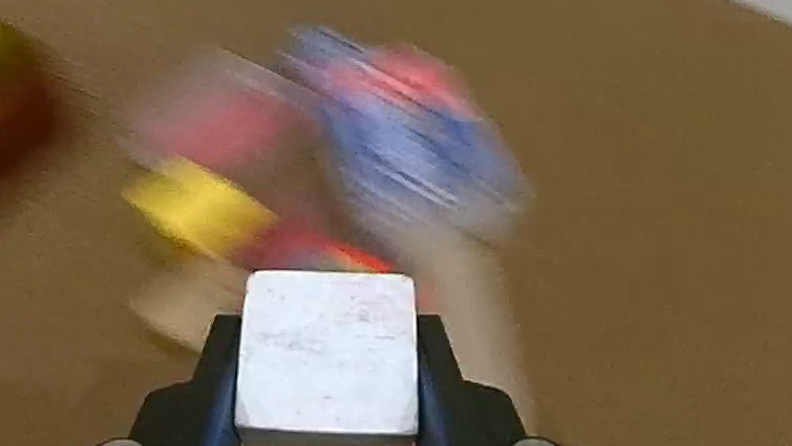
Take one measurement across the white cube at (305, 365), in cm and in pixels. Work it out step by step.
True size: about 3.0 cm
Opposite edges: (238, 363), (417, 370)
Size in pixels = sqrt((417 - 238)^2 + (370 - 363)^2) = 179 px
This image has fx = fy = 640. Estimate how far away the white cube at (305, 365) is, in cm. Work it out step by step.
Depth = focal length * true size / size in pixels = 640 * 3.0 / 179 = 10.7 cm
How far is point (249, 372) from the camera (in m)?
0.10
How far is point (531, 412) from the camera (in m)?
0.32
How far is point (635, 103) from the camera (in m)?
0.45
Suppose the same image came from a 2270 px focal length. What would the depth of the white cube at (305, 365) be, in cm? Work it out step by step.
Depth = focal length * true size / size in pixels = 2270 * 3.0 / 179 = 38.0 cm
